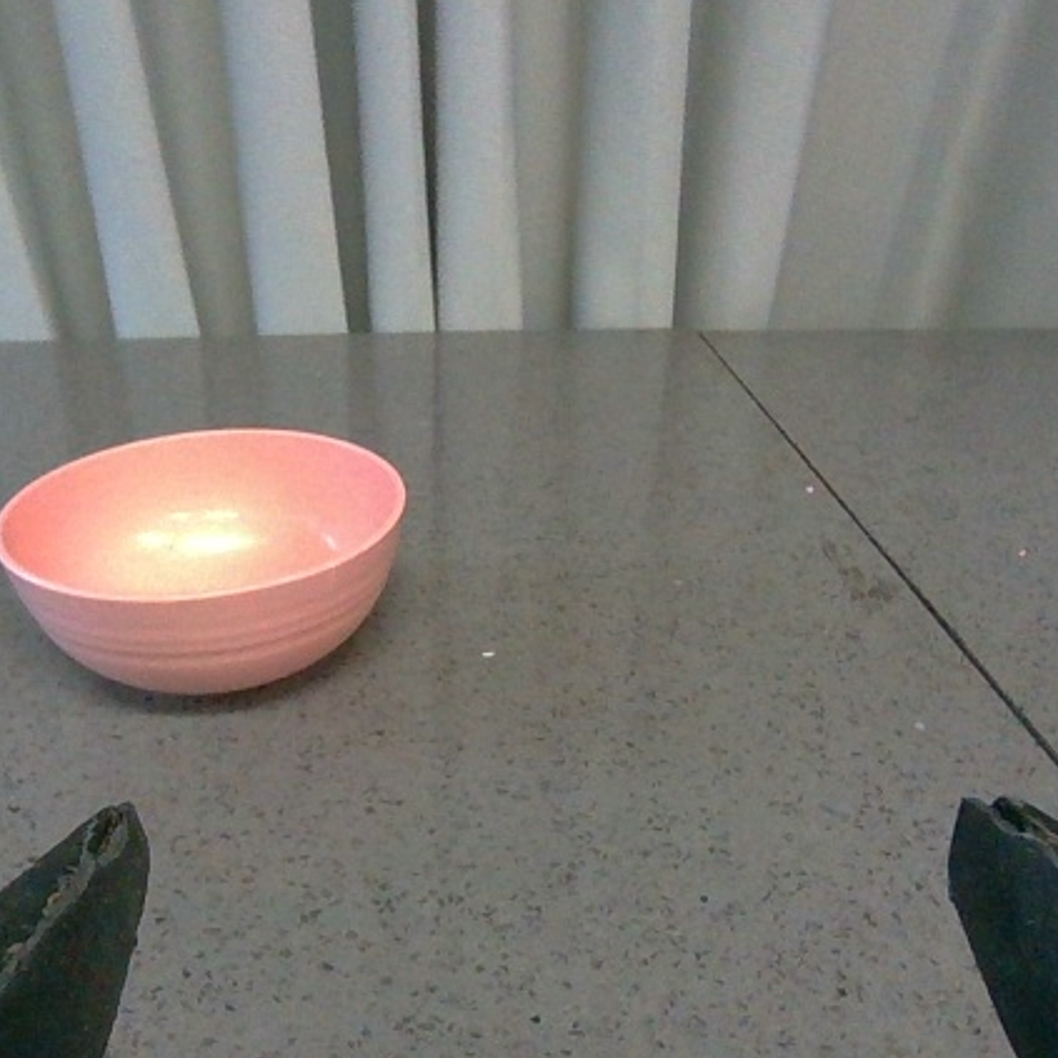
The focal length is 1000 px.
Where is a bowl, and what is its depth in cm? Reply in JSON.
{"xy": [196, 564], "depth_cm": 39.1}
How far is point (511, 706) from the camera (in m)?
0.32
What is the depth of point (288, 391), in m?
0.61
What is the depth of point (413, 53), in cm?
62.3
